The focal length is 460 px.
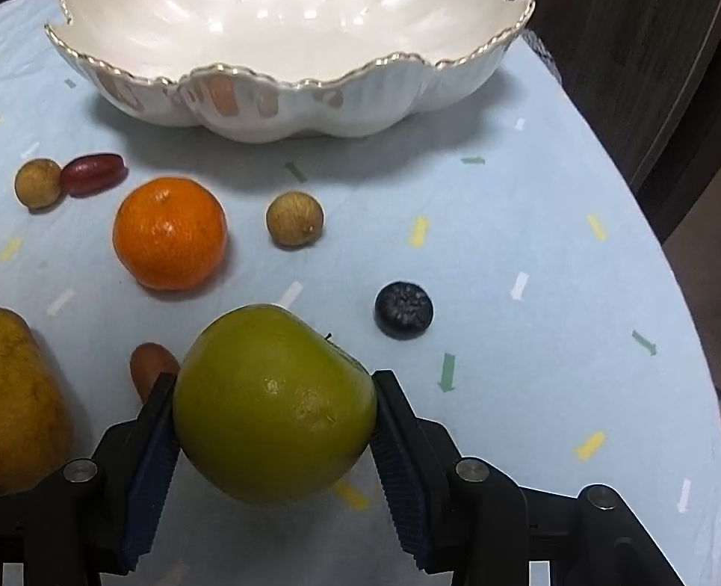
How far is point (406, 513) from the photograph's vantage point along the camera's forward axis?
0.082 m

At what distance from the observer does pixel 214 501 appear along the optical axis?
0.433 feet

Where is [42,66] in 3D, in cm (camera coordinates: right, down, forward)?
(-23.2, -17.1, 25.4)

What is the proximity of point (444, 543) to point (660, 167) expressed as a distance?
659 mm

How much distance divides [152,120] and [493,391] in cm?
18.9

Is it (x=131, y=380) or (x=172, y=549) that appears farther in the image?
(x=131, y=380)

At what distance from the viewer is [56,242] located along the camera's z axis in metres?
0.178

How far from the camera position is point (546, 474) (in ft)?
0.485

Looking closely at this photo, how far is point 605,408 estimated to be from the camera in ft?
0.532

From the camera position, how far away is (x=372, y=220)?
0.200 meters

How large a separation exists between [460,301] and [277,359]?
10.8cm

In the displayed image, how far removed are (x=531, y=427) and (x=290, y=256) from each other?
116 millimetres

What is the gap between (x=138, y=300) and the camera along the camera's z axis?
6.63 inches

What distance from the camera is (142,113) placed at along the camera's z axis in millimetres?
180

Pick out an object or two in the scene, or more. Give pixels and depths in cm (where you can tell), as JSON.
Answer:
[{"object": "reddish date", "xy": [152, 367]}, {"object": "longan", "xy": [294, 219], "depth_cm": 17.8}, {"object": "green apple", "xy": [273, 413], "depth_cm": 8.6}, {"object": "blueberry", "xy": [405, 308], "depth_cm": 16.8}, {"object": "red grape", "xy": [93, 174], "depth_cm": 18.9}]

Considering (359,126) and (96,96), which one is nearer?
(359,126)

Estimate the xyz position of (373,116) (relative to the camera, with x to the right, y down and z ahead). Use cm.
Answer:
(0.7, -7.2, 18.1)

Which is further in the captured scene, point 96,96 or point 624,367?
point 96,96
